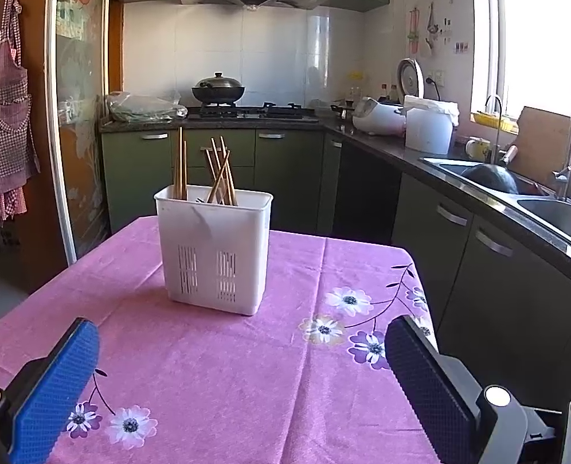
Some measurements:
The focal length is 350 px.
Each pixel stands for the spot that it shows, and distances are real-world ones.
d(point x=245, y=374, point x=167, y=355)	0.097 meters
camera proximity point x=130, y=227 vs point x=245, y=374	Point x=245, y=374
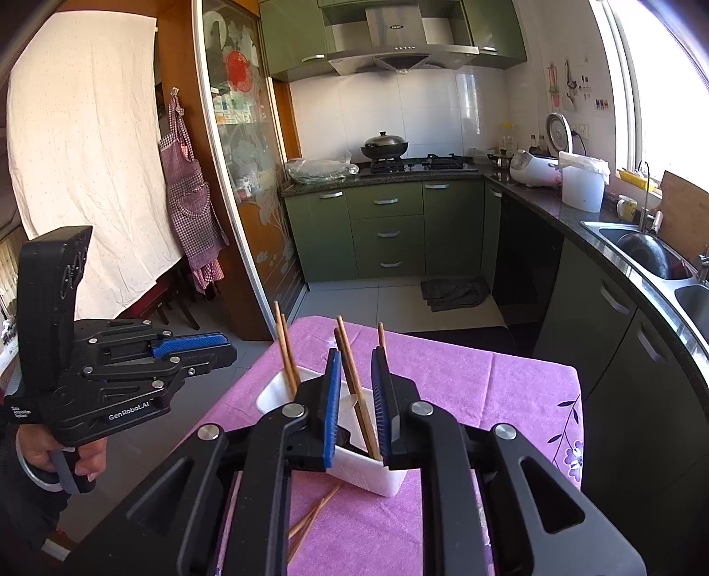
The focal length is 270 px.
d(point x=179, y=203, point x=485, y=128)	2.141 meters
camera proximity point x=355, y=289 vs point x=452, y=391	Point x=452, y=391
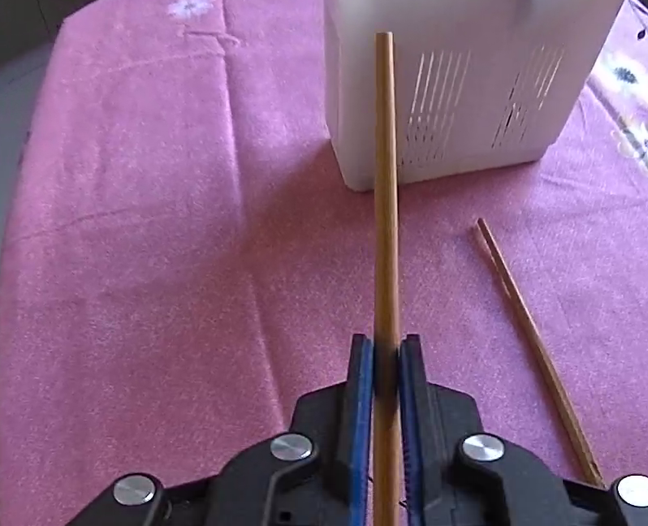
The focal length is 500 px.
d(point x=148, y=1, point x=145, y=122)	0.172 meters
